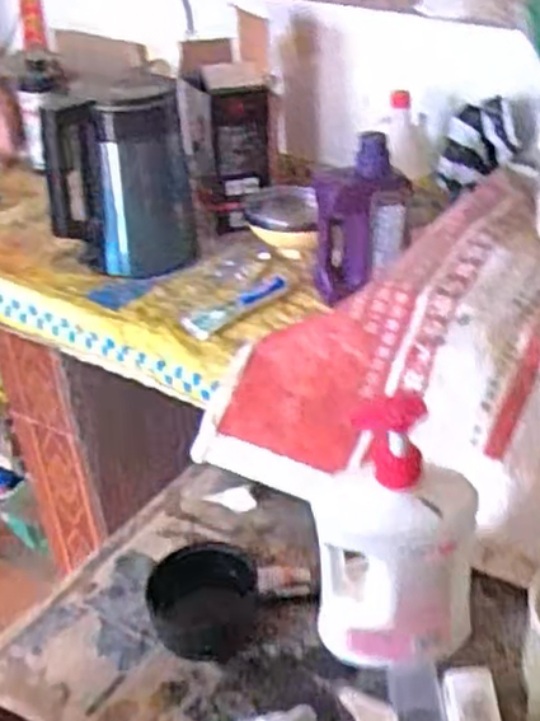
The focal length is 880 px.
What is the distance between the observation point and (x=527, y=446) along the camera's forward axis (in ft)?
2.630

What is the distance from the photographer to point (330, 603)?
2.324 feet

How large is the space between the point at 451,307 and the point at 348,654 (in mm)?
350

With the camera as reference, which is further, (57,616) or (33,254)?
(33,254)

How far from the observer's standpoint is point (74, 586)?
83.5cm

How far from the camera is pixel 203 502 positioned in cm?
90.3

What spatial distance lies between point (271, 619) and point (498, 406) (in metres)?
0.282

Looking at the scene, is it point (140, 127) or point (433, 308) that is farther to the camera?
point (140, 127)

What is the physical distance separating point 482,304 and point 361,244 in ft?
1.079

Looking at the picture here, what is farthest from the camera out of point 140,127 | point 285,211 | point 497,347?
point 285,211

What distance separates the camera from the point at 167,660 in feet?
2.503

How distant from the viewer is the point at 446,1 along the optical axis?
1.119m

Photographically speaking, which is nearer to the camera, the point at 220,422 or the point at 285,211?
the point at 220,422

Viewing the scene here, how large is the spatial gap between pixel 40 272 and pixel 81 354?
164 mm

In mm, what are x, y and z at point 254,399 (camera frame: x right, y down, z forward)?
(-14, 41, 950)

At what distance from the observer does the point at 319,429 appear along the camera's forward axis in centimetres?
90.0

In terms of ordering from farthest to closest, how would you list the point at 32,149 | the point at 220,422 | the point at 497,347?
the point at 32,149 → the point at 220,422 → the point at 497,347

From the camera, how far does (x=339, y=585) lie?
696 millimetres

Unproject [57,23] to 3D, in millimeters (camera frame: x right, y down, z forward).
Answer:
(-365, -587, 1550)

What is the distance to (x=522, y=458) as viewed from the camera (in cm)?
80.1

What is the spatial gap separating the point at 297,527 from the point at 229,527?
69 mm

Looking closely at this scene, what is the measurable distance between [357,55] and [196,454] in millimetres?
638

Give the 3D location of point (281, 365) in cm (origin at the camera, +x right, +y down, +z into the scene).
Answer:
(1.4, 0.5, 95.4)
